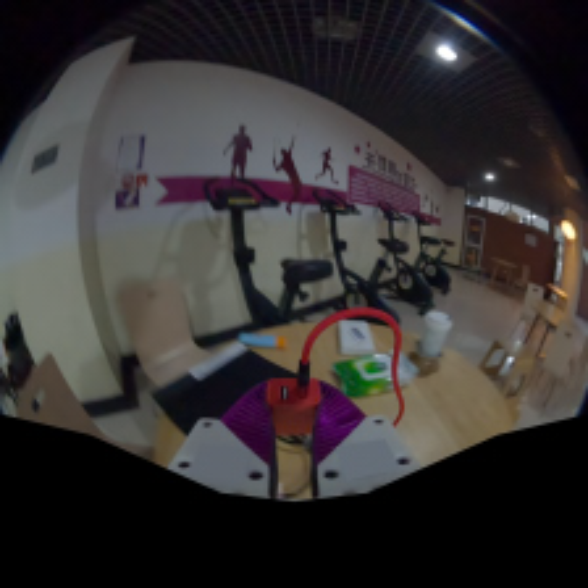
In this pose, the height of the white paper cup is 15cm.
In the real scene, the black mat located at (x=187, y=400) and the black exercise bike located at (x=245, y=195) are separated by 138cm, point to point.
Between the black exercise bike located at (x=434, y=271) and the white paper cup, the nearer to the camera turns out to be the white paper cup.
